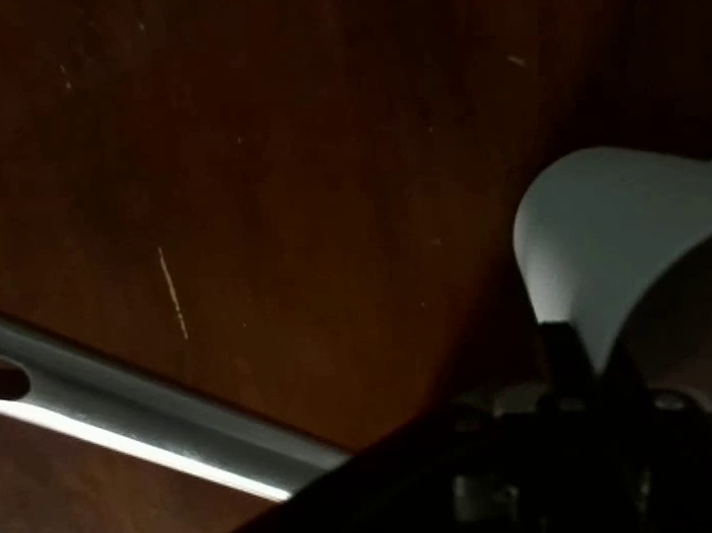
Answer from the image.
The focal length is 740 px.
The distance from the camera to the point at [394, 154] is 29 cm.
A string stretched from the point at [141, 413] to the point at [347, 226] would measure 12 cm.
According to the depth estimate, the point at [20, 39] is 27 cm from the camera.
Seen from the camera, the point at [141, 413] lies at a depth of 21 cm.
